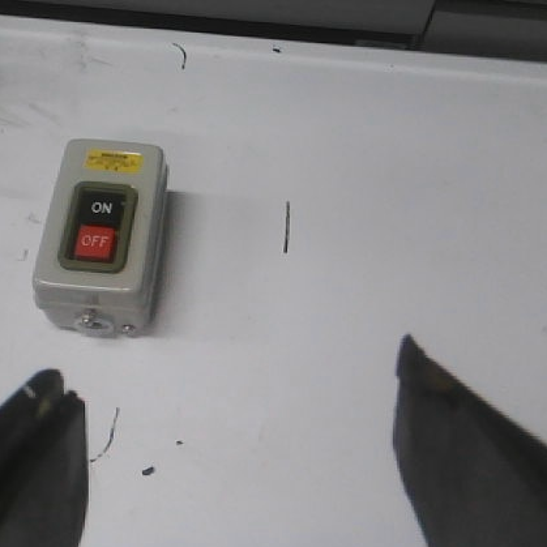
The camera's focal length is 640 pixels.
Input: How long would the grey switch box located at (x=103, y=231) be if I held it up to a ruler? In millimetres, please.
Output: 105
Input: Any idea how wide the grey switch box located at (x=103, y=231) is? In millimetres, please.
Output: 61
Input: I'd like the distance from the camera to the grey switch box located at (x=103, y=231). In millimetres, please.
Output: 324
